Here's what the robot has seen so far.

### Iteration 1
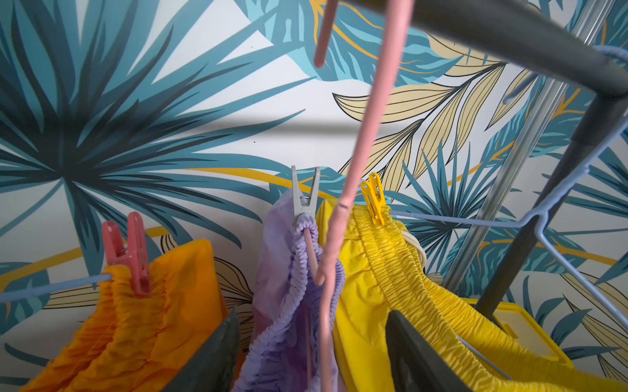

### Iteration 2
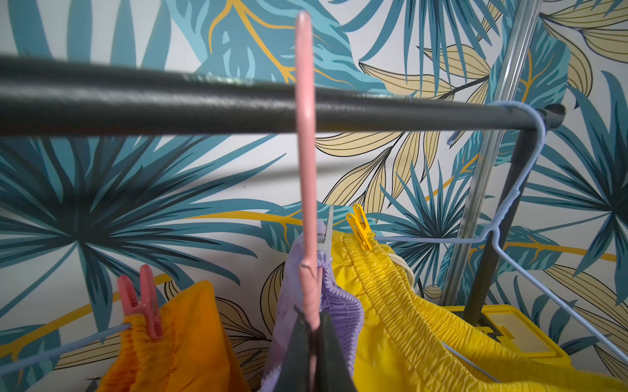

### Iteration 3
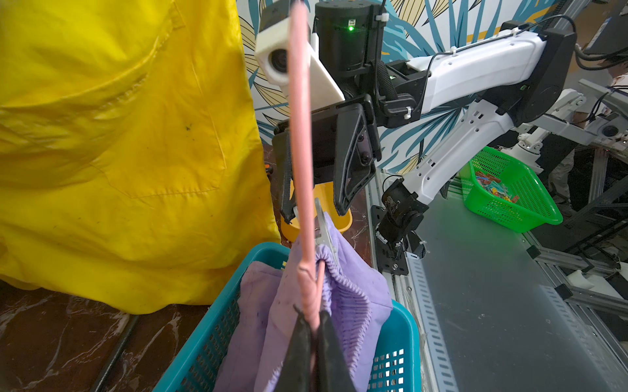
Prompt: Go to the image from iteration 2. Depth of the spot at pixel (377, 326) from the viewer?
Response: around 25.5 cm

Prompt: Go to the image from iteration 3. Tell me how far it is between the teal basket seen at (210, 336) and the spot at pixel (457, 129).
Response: around 49.6 cm

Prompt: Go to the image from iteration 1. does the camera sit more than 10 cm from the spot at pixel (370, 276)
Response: yes

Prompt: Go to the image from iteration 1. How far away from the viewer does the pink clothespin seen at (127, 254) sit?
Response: around 13.9 cm

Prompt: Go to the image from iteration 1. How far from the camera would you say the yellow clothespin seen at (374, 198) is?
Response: around 24.8 cm

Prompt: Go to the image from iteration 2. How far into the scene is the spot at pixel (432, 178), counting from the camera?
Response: around 59.8 cm

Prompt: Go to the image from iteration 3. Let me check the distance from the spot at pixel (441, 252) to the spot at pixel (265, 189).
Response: around 51.8 cm

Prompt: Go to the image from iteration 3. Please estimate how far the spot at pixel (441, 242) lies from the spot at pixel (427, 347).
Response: around 29.5 cm

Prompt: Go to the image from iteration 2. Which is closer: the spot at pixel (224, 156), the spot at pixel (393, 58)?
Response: the spot at pixel (224, 156)

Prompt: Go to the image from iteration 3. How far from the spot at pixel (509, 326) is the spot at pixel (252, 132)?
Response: around 62.6 cm

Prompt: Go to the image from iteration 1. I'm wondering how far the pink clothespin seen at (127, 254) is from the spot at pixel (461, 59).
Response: around 55.8 cm

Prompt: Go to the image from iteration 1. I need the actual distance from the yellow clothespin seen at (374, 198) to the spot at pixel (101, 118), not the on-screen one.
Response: around 31.7 cm

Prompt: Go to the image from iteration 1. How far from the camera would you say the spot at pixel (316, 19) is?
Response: around 29.1 cm

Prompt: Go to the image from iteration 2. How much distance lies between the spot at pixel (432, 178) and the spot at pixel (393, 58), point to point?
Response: around 31.3 cm

